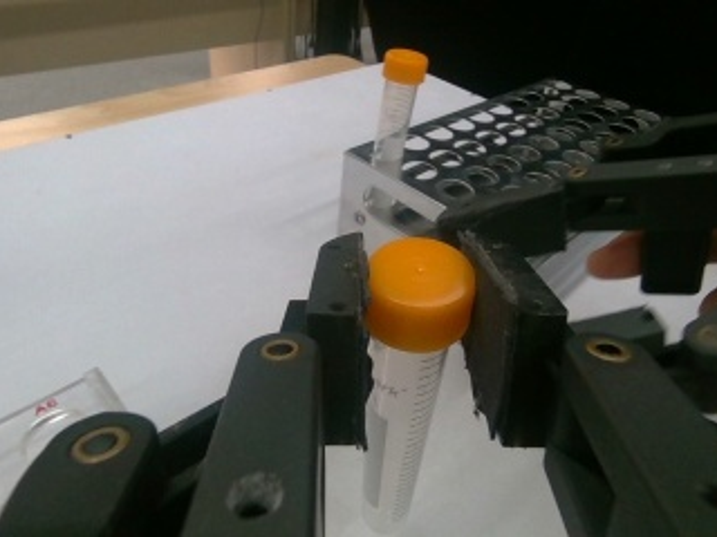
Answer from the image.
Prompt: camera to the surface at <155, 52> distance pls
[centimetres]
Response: 148.8 centimetres.

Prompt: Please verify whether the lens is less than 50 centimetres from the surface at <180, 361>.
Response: Yes.

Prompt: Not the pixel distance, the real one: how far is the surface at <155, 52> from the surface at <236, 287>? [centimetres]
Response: 148.7 centimetres.

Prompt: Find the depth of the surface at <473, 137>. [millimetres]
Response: 293 millimetres.

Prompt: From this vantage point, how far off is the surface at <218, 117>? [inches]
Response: 17.6 inches.

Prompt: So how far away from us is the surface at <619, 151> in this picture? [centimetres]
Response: 17.2 centimetres.

